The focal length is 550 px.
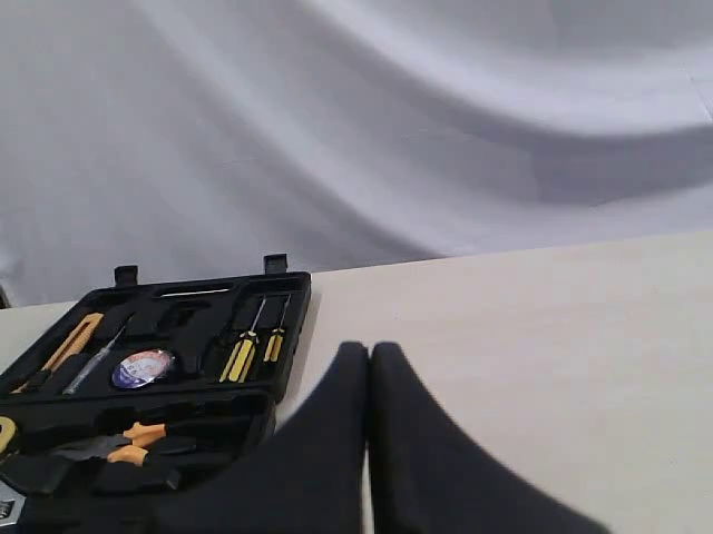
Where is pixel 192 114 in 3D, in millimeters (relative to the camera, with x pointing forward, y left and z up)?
(709, 209, 164)

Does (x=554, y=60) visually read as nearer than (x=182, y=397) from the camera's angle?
No

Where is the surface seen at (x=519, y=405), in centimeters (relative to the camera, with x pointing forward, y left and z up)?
(40.7, -12.2, -12.1)

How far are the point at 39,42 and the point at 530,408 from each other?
0.71m

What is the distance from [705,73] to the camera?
0.63m

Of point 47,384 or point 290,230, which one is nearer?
point 47,384

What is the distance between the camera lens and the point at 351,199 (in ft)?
2.39

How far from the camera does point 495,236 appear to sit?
740mm

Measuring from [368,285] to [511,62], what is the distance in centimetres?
31.2

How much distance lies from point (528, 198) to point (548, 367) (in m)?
0.32

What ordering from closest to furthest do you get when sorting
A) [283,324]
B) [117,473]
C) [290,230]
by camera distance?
[117,473] < [283,324] < [290,230]

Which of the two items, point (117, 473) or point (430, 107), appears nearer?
point (117, 473)

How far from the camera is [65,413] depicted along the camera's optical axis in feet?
1.47

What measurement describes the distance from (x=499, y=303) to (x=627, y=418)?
0.587 ft

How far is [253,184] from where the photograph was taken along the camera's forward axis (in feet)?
2.43

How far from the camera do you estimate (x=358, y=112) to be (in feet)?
2.25

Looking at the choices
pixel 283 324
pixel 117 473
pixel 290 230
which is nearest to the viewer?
pixel 117 473

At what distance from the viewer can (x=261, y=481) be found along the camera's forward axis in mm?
64

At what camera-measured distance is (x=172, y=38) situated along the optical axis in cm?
67.4

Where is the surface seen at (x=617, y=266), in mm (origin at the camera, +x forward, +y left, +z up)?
(581, -276, -26)

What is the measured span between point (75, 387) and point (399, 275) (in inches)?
13.47

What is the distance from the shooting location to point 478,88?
2.154ft

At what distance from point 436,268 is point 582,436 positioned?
0.29 metres
